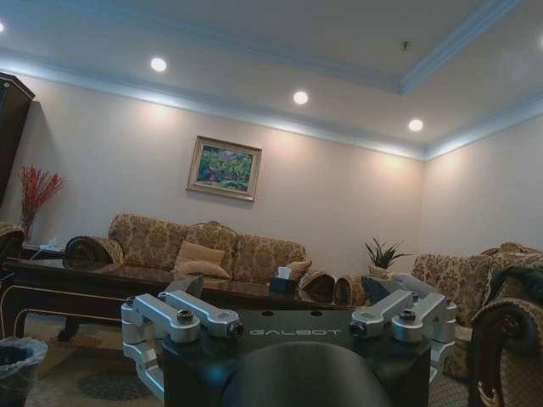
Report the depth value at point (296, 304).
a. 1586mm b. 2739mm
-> a.
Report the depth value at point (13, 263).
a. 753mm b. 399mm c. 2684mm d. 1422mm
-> d.
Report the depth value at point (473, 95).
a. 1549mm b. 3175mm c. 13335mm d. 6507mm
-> b.
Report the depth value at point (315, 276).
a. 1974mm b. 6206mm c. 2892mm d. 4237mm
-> c.
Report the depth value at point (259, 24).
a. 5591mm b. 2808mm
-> b.
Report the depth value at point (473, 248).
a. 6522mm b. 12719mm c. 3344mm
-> c.
